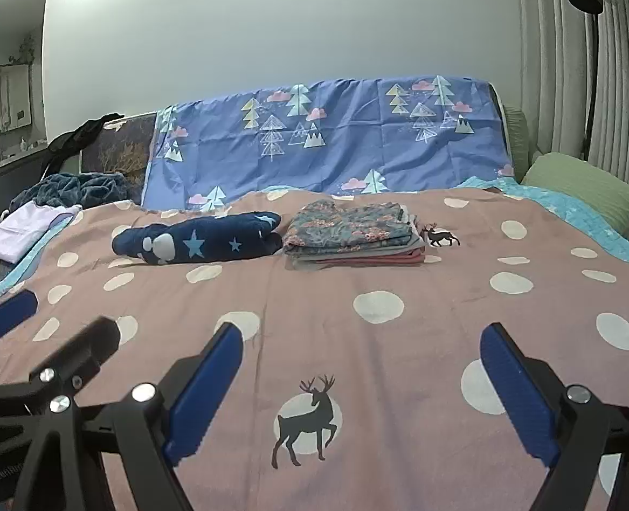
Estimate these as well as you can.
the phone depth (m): Not in frame
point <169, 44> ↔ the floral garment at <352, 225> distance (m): 1.443
